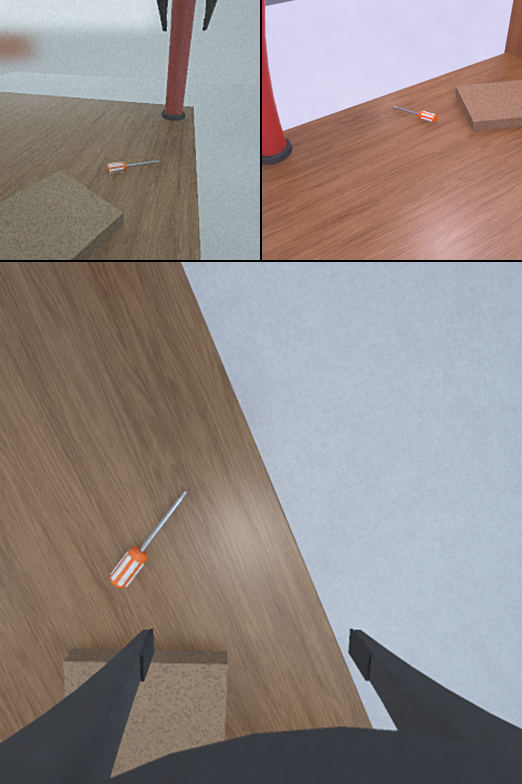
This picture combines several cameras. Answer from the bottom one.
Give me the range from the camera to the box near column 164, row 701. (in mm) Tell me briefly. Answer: Its depth is about 425 millimetres.
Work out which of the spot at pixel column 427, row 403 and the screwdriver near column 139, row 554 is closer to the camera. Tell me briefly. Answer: Going with the screwdriver near column 139, row 554.
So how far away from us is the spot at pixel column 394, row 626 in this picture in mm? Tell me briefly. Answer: Depth: 1274 millimetres.
